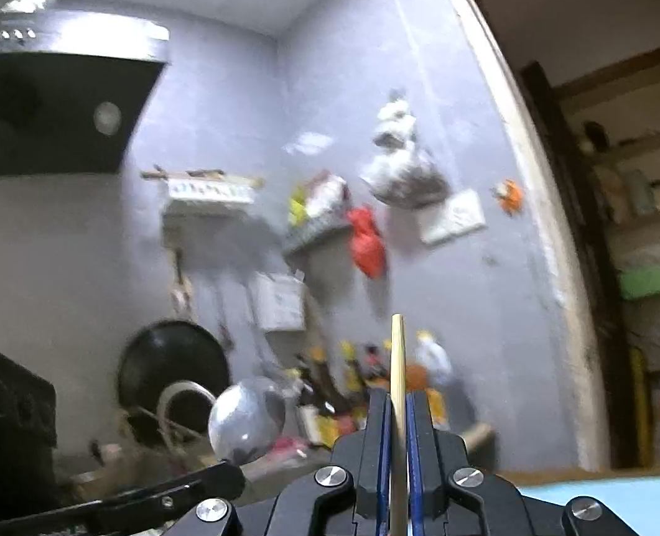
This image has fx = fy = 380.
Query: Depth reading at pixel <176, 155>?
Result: 106.6 centimetres.
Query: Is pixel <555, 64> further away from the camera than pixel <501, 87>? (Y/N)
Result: Y.
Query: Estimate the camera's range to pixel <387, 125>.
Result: 90.6 centimetres.
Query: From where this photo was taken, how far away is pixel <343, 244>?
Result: 115.9 centimetres.
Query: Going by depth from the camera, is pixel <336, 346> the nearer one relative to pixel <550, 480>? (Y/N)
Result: N.
